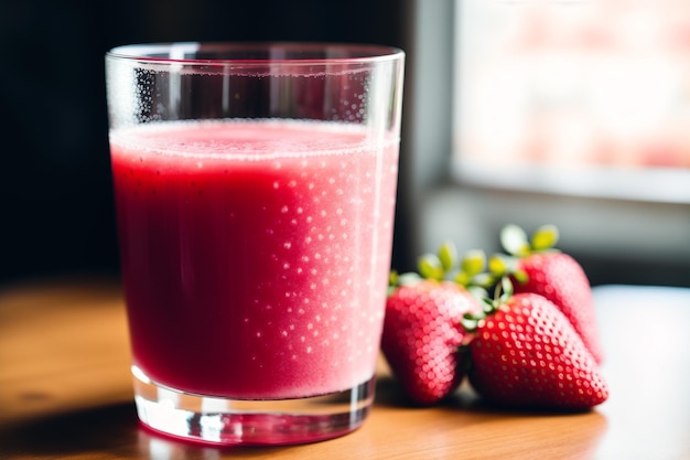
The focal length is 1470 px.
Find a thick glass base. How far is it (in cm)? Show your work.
Pixel: (249, 415)
Edges: (137, 410), (364, 417)
Size in pixels = √((364 − 137)² + (417 − 410)²) = 227 px
True size ≈ 6.0 cm
Distance from the camera = focal length × true size / size in pixels = 1470 × 6.0 / 227 = 38.9 cm
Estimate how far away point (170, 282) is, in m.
0.38
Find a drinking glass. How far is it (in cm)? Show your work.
Pixel: (255, 232)
Edges: (255, 46), (255, 444)
Size in pixels = 444 − 46 = 398 px
True size ≈ 10.4 cm
Distance from the camera = focal length × true size / size in pixels = 1470 × 10.4 / 398 = 38.4 cm
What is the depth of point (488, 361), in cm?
40.4
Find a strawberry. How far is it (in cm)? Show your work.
Pixel: (429, 327)
Edges: (414, 403), (446, 244)
Size in pixels = √((446 − 414)² + (403 − 244)²) = 162 px
True size ≈ 4.6 cm
Distance from the camera = focal length × true size / size in pixels = 1470 × 4.6 / 162 = 41.7 cm
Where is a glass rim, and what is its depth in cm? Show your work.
Pixel: (269, 51)
Edges: (106, 53), (403, 53)
Size in pixels = 403 − 106 = 297 px
True size ≈ 8.7 cm
Distance from the camera = focal length × true size / size in pixels = 1470 × 8.7 / 297 = 43.1 cm
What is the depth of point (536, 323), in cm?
40.1
